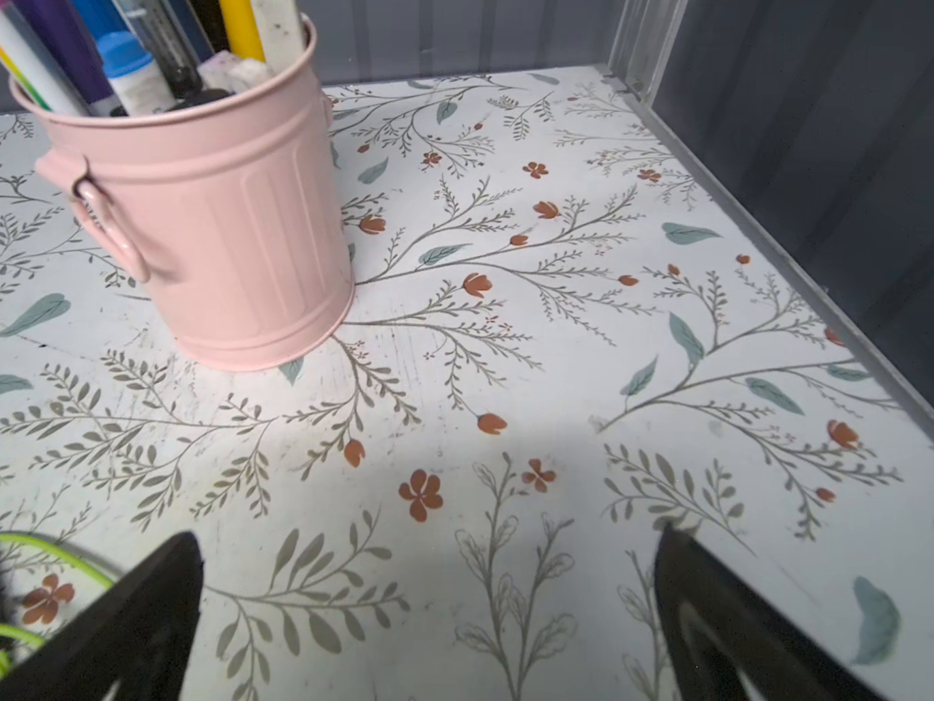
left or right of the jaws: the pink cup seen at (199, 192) left
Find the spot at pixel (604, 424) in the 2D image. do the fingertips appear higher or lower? lower
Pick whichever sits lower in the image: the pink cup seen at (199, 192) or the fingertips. the fingertips
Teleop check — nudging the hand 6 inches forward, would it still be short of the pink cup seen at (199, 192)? nope
